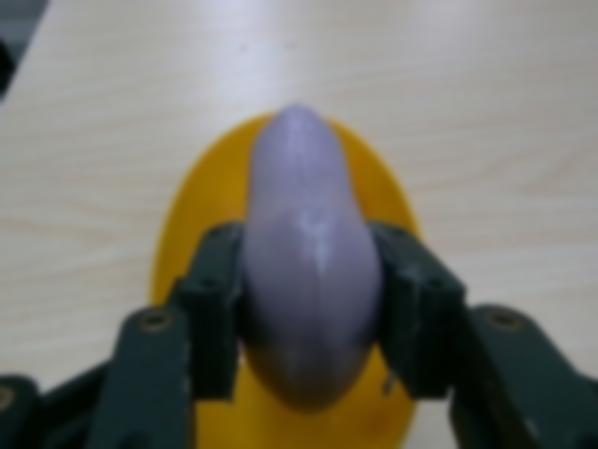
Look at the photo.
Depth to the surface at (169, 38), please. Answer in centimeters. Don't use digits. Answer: Thirty centimetres.
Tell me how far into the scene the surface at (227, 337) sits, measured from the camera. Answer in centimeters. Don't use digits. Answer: Seven centimetres.
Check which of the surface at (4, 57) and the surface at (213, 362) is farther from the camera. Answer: The surface at (4, 57).
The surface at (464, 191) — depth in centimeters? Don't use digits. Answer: Twenty-one centimetres.
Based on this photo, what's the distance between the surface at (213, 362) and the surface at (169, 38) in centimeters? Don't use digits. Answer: Twenty-nine centimetres.
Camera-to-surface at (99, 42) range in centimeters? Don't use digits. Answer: Twenty-nine centimetres.
